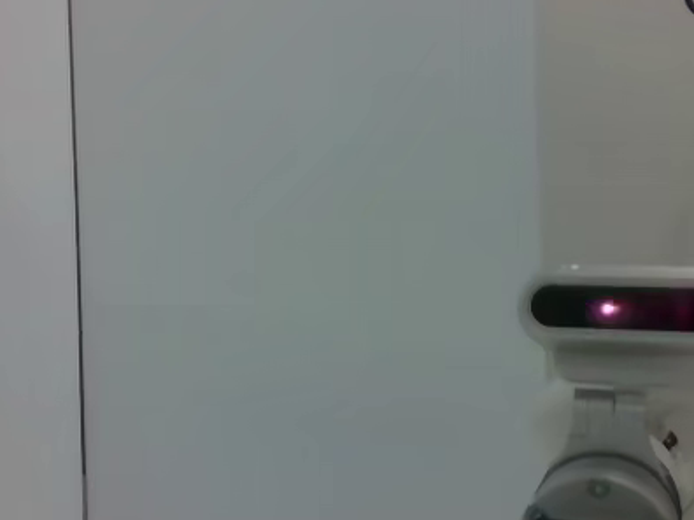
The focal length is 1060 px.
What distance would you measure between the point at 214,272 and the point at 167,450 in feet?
0.496

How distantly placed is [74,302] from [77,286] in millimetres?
14

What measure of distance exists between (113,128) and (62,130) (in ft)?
0.132

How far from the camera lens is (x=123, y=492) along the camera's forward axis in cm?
86.5

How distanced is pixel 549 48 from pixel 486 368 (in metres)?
1.002

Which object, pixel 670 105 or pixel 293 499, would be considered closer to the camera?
pixel 293 499

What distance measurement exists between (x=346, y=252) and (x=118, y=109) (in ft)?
0.730

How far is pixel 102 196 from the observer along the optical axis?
0.876 m

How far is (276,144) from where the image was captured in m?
0.857

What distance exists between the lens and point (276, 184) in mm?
856

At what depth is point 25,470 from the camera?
0.786 m

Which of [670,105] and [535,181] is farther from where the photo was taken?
[670,105]

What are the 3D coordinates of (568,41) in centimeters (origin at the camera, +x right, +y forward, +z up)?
(34.7, 171.0, 34.3)

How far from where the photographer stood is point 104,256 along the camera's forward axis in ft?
2.868

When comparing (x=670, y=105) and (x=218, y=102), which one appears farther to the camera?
(x=670, y=105)

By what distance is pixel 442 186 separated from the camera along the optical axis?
83.9 centimetres

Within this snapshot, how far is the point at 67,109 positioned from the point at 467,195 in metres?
0.331

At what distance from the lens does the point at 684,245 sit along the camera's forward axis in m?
1.692

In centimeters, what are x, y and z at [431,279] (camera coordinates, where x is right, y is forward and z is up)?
(6.6, 83.5, -1.5)

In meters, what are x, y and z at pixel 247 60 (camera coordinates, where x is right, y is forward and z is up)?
(-0.079, 0.863, 0.160)

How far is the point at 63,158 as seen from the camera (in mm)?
866
